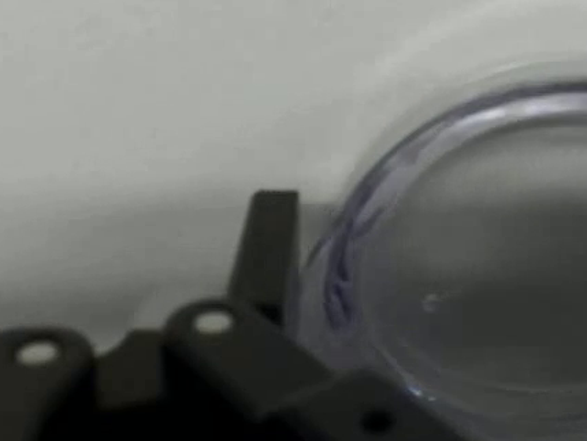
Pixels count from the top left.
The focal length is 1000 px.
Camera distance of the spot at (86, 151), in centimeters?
roughly 17.5 centimeters
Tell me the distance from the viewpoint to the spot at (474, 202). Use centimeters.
roughly 16.8 centimeters
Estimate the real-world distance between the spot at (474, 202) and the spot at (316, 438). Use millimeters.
roughly 85 millimeters
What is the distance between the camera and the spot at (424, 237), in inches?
roughly 6.7 inches
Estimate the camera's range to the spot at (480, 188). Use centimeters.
roughly 16.7 centimeters
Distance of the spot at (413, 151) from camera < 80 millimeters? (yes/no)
no
